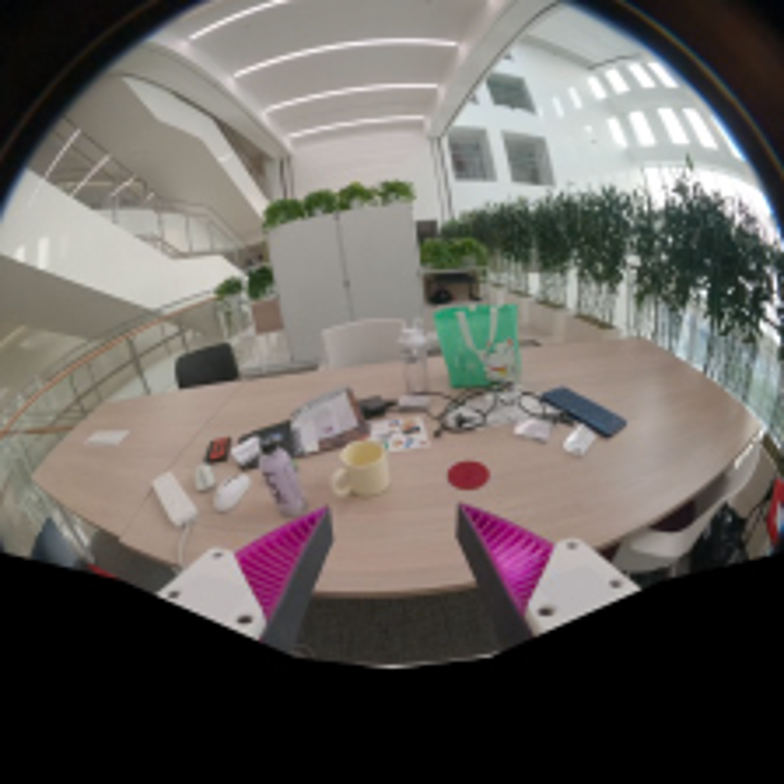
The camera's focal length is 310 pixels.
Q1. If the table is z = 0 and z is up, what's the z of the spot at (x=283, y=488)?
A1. about 8.1 centimeters

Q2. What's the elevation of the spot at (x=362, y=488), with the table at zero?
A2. about 2.2 centimeters

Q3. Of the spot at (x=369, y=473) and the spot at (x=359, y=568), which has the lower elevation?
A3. the spot at (x=359, y=568)

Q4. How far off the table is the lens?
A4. about 45.1 centimeters

